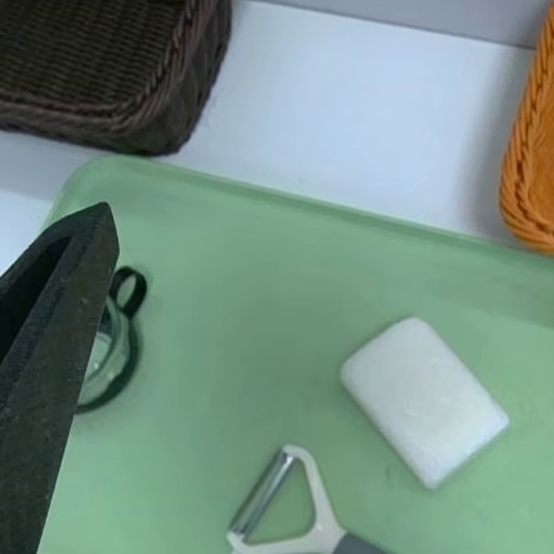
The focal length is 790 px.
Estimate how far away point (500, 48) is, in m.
0.577
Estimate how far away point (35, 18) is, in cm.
62.3
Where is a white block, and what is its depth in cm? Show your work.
Pixel: (425, 403)
Opposite edges: (371, 339), (472, 457)
Span in the image = √((472 - 371)² + (457 - 339)²) = 155 px
Actual span ≈ 8.7 cm
Depth = focal length · actual span / span in the image = 790 · 8.7 / 155 = 44.3 cm
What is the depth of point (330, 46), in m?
0.595
